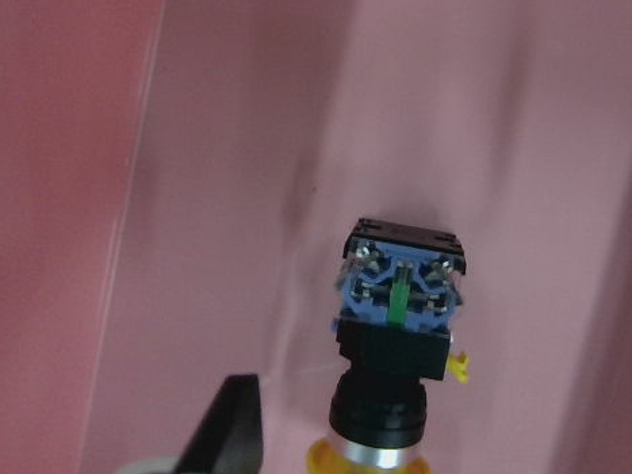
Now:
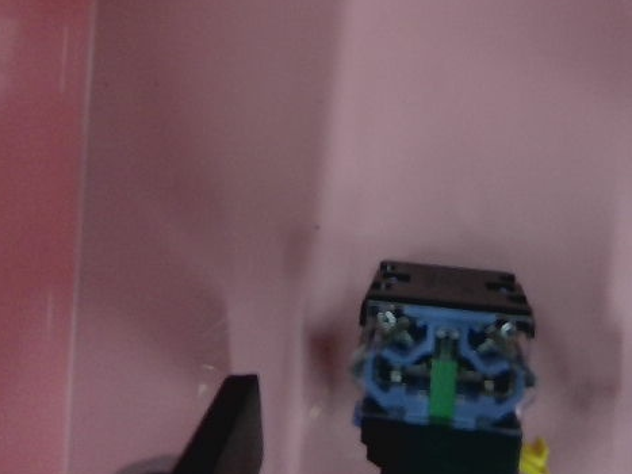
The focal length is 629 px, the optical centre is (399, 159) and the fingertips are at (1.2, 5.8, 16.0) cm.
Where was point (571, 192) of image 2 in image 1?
[501, 178]
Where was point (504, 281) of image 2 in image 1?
[447, 236]
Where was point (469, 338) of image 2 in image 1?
[420, 269]
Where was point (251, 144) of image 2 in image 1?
[270, 121]
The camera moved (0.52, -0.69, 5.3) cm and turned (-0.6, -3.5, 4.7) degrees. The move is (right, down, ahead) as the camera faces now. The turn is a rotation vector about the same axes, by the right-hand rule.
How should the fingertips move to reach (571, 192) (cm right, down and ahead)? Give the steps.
In image 1: (501, 178)
Lens distortion: small
Without the rotation = (501, 178) rotated by (0.6, 3.5, -4.7) degrees = (542, 161)
Disparity in y = 161 - 192 = -31 px
Pixels from centre = 161 - 159 = 2 px
Depth = (focal length * move down - pixels from centre * move ahead) / disparity = (629 * (-0.69) - 2 * 5.3) / (-31) = (-434.01 - 10.6) / (-31) = -444.61 / (-31) = 14.3 cm
Right of the camera = (x - centre x) * depth / focal length = (571 - 399) * 14.3 / 629 = 3.9 cm
Down from the camera = (y - centre y) * depth / focal length = (192 - 159) * 14.3 / 629 = 0.8 cm
From the fingertips = (right, down, depth) - fingertips = (3.9, 0.8, 14.3) - (1.2, 5.8, 16.0) = (2.7, -5.0, -1.7) cm
Between the fingers? no
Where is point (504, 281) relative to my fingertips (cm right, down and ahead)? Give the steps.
In image 1: (447, 236)
Lens distortion: small
Without the rotation = (447, 236) rotated by (0.6, 3.5, -4.7) degrees = (492, 224)
Disparity in y = 224 - 281 = -57 px
Pixels from centre = 224 - 159 = 65 px
Depth = (focal length * move down - pixels from centre * move ahead) / disparity = (629 * (-0.69) - 65 * 5.3) / (-57) = (-434.01 - 344.5) / (-57) = -778.51 / (-57) = 13.7 cm
Right of the camera = (x - centre x) * depth / focal length = (504 - 399) * 13.7 / 629 = 2.3 cm
Down from the camera = (y - centre y) * depth / focal length = (281 - 159) * 13.7 / 629 = 2.7 cm
From the fingertips = (right, down, depth) - fingertips = (2.3, 2.7, 13.7) - (1.2, 5.8, 16.0) = (1.1, -3.1, -2.3) cm
Between the fingers? no
